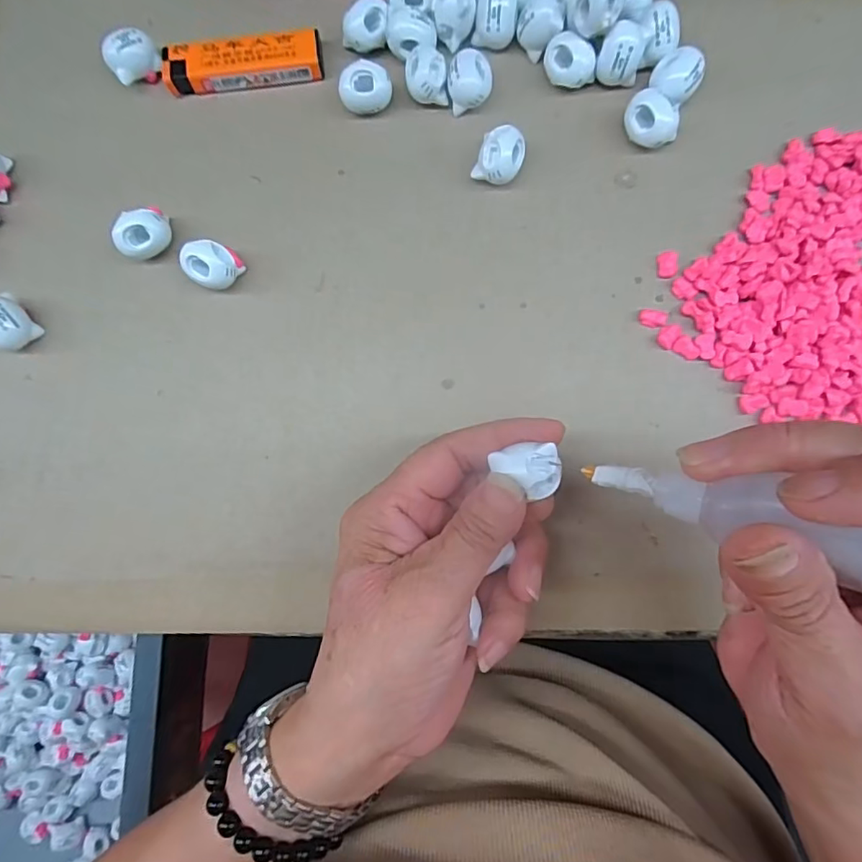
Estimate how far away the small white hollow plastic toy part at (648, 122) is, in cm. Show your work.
Edge pixels: (651, 88), (651, 149)
Real size: about 2.9 cm
Size in pixels = 149 - 88 = 61 px
Focal length: about 540 px
Distance = focal length * real size / size in pixels = 540 * 2.9 / 61 = 25.7 cm
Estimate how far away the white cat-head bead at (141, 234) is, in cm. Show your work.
Edge pixels: (110, 234), (172, 234)
Real size: about 3.0 cm
Size in pixels = 172 - 110 = 62 px
Distance = focal length * real size / size in pixels = 540 * 3.0 / 62 = 26.1 cm
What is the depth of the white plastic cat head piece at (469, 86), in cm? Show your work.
Edge pixels: (469, 47), (469, 111)
Real size: about 3.2 cm
Size in pixels = 111 - 47 = 64 px
Distance = focal length * real size / size in pixels = 540 * 3.2 / 64 = 27.0 cm
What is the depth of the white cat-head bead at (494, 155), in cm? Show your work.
Edge pixels: (513, 125), (491, 185)
Real size: about 3.1 cm
Size in pixels = sqrt((513 - 491)^2 + (185 - 125)^2) = 64 px
Distance = focal length * real size / size in pixels = 540 * 3.1 / 64 = 26.2 cm
